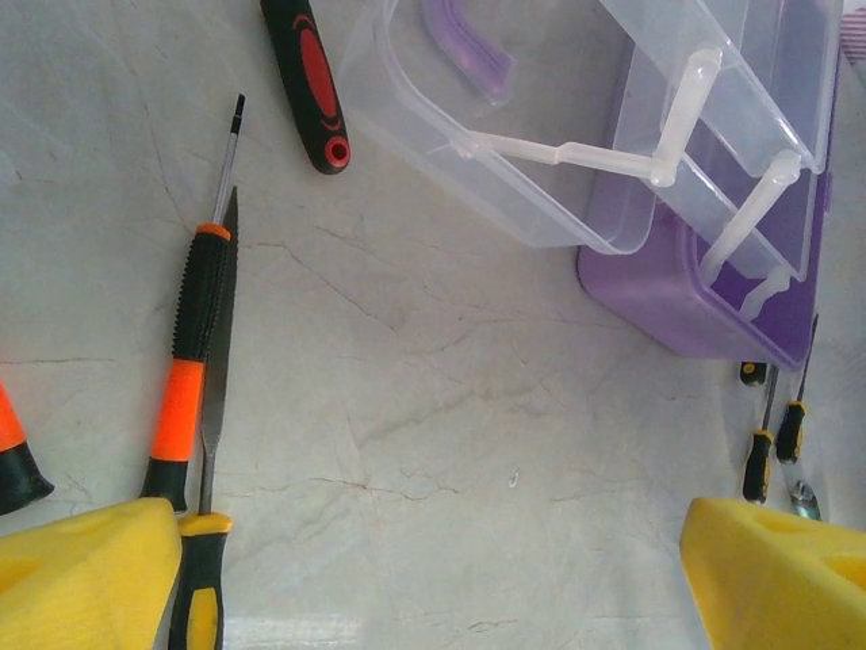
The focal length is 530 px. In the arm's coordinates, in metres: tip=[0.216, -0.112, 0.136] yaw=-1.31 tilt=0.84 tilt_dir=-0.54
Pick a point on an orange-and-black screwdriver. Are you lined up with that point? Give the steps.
Orange-and-black screwdriver: at (190, 359)
Spot straight below the gripper: (219, 453)
Gap right in the image ~ -0.013 m
Gap up in the image ~ 0.032 m
Image right, in the arm's axes = (cos(yaw), sin(yaw)) = (cos(-1.31), sin(-1.31)) = (0.258, -0.966)
Image up, in the arm's axes = (-sin(yaw), cos(yaw)) = (0.966, 0.258)
Move = gap right * image right + gap up * image up = -0.013 * (0.258, -0.966) + 0.032 * (0.966, 0.258) = (0.028, 0.021) m
New position = tip + move = (0.216, -0.112) + (0.028, 0.021) = (0.244, -0.091) m
Distance to move = sqrt(0.028**2 + 0.021**2) = 0.035 m
Lined up (within 0.02 m)? 0.035 >= 0.02, so no
